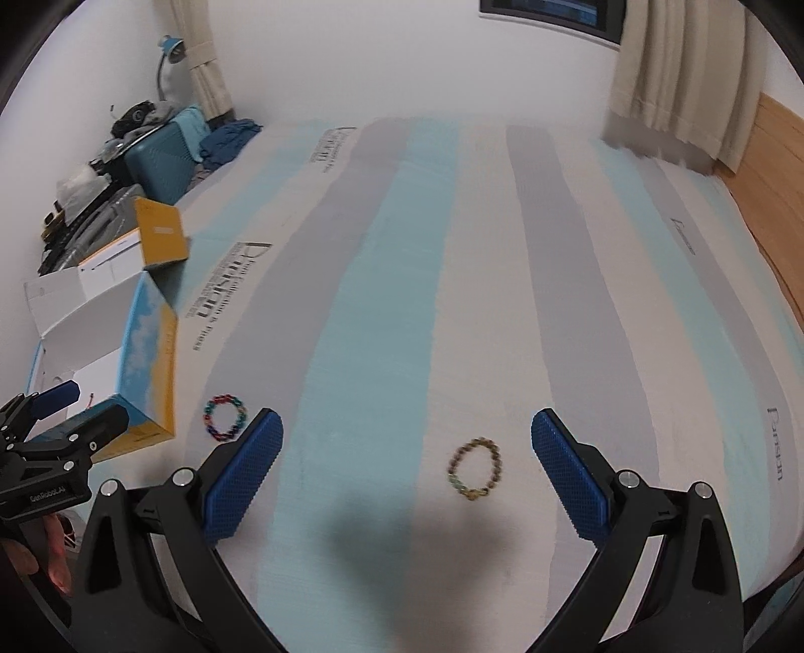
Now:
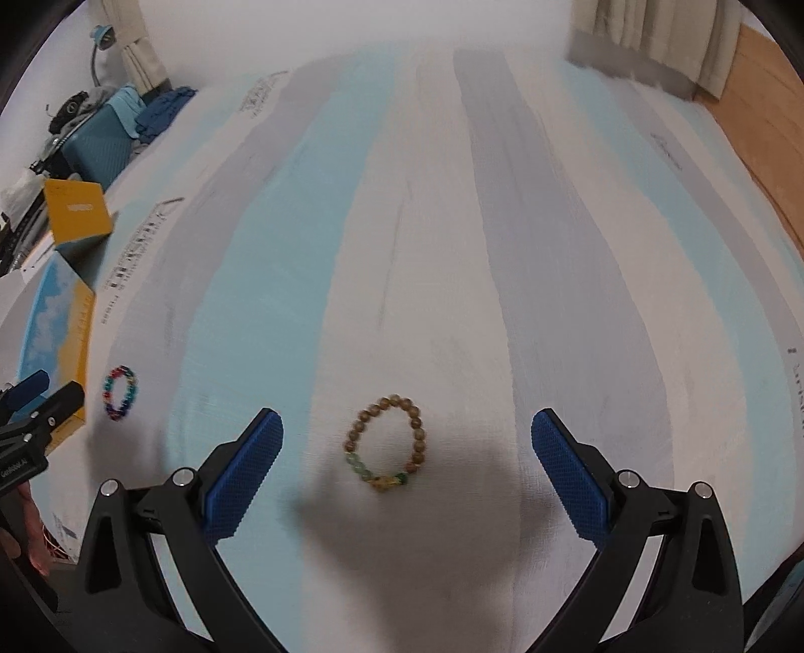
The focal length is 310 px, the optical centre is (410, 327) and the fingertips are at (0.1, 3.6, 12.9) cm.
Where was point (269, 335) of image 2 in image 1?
[383, 388]
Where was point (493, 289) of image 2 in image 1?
[544, 364]
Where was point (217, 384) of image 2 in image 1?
[336, 421]
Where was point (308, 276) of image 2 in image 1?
[410, 343]
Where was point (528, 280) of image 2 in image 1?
[568, 358]
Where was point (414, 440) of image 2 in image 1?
[493, 467]
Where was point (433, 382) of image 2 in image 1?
[506, 429]
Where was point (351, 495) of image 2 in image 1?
[450, 503]
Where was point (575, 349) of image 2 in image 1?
[596, 410]
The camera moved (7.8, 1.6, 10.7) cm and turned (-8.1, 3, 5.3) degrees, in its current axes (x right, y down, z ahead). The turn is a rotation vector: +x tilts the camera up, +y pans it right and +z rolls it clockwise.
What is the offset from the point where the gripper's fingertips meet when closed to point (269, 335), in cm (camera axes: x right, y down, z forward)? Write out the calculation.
Same point in image 1: (383, 388)
Lens distortion: too large to triangulate
Estimated depth ≈ 25.0 cm
Right of the camera ≈ -12.2 cm
Down from the camera ≈ 0.8 cm
From the fingertips = (right, down, depth) − fingertips = (-12.2, 0.8, 25.0) − (0.1, 3.6, 12.9) = (-12.3, -2.8, 12.1) cm
Between the fingers? no
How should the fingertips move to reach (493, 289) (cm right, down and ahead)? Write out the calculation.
Same point in image 1: (544, 364)
Lens distortion: too large to triangulate
Estimated depth ≈ 26.4 cm
Right of the camera ≈ 7.3 cm
Down from the camera ≈ -3.3 cm
From the fingertips = (right, down, depth) − fingertips = (7.3, -3.3, 26.4) − (0.1, 3.6, 12.9) = (7.2, -6.9, 13.5) cm
Between the fingers? no
